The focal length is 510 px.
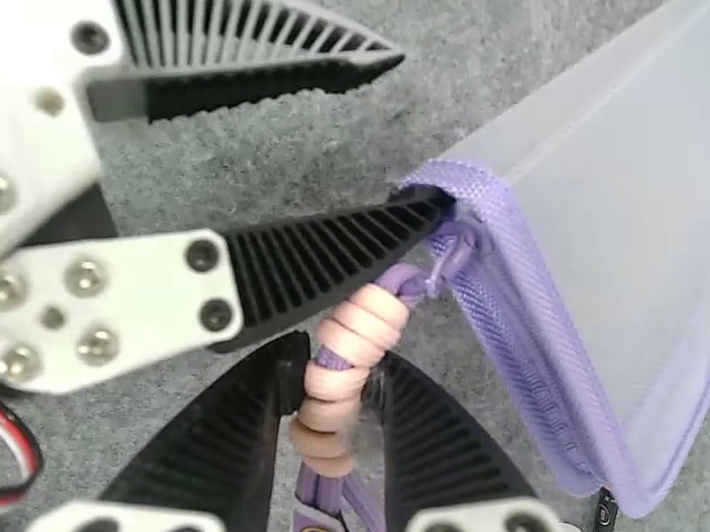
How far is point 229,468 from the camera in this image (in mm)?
86

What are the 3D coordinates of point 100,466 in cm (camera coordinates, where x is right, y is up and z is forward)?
(-11.9, -9.4, 24.6)

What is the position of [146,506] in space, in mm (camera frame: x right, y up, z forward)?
(-30, -34, 74)

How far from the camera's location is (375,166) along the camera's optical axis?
0.236m

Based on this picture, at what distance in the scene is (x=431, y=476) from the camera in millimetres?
88

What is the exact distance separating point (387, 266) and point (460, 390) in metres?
0.161

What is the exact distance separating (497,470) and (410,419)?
21mm

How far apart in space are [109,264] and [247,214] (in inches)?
5.89

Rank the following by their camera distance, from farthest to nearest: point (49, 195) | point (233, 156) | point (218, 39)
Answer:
point (233, 156) → point (218, 39) → point (49, 195)

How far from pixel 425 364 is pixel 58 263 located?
199 mm

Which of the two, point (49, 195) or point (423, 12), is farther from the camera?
point (423, 12)

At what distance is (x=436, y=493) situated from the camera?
84mm

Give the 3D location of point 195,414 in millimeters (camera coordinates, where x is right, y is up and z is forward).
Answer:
(-29, -27, 95)

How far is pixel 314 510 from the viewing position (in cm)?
12.8

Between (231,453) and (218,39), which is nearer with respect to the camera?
(231,453)

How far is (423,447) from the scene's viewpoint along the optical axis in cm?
9.5

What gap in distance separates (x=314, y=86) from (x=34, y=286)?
77 mm

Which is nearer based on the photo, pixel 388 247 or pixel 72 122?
pixel 72 122

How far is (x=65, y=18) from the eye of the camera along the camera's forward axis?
83 millimetres

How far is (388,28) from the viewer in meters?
0.227

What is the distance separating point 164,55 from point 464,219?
7.4 cm

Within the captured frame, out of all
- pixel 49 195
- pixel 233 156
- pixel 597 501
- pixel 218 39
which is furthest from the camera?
pixel 597 501

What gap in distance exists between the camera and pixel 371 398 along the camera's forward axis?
0.388 ft
